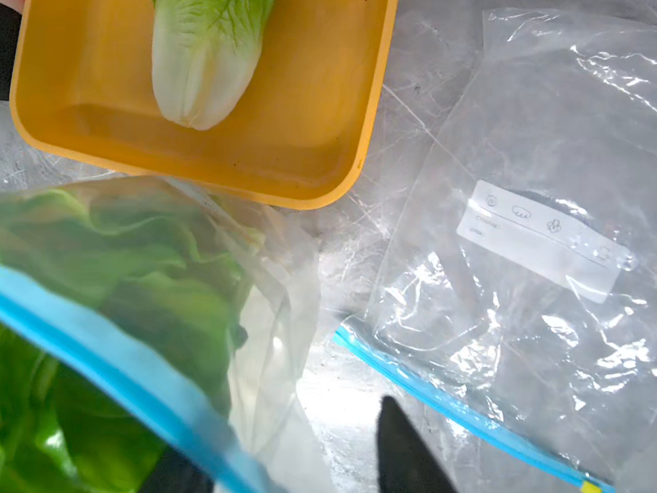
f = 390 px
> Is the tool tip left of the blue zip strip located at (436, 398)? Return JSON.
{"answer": true}
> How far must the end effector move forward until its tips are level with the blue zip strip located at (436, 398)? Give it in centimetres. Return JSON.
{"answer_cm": 17.9}
